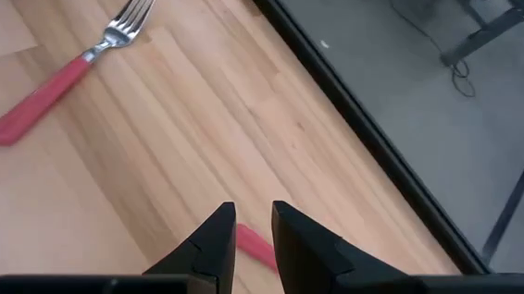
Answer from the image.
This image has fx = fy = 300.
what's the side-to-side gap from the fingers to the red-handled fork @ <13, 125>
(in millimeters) 174 mm left.
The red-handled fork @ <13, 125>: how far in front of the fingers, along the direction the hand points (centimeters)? ~12.5 cm.
